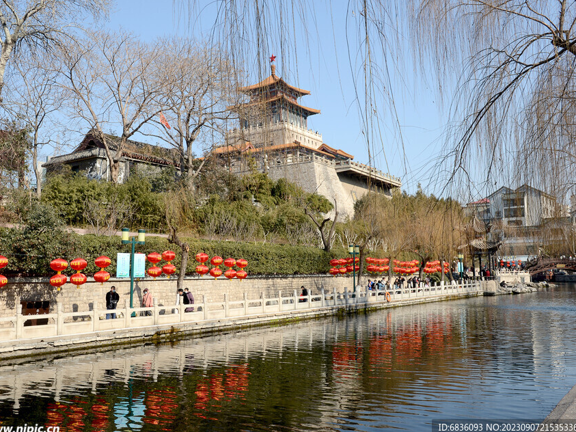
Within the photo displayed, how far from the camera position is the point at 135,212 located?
24452mm

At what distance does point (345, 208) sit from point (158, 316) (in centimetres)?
2907

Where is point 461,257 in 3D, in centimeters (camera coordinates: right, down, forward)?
(1391, 332, 4246)

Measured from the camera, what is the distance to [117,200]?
23.0m

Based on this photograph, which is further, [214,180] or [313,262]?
[313,262]

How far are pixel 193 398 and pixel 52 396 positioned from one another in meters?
2.15

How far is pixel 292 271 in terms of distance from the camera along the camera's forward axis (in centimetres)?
2646

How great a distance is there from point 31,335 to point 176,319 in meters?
4.37

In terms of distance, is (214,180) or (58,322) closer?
(58,322)

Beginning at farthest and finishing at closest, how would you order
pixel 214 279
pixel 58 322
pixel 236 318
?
pixel 214 279
pixel 236 318
pixel 58 322

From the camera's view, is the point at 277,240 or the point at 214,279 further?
the point at 277,240

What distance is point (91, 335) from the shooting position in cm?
1220

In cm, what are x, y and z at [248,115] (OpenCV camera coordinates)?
(-22, -56, 292)

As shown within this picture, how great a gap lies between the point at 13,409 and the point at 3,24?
61.1ft

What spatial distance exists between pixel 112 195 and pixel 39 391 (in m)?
16.1

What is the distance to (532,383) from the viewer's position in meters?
8.92

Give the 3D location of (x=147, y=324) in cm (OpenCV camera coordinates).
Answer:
(-377, 290, 1381)

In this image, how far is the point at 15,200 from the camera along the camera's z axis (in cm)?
1783

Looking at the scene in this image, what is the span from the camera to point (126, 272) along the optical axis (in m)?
16.5

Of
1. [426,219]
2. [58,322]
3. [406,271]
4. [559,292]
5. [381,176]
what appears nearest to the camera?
[381,176]

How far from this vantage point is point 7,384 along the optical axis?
850 cm

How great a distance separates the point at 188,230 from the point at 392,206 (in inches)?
843

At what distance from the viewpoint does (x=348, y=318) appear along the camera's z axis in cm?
2077
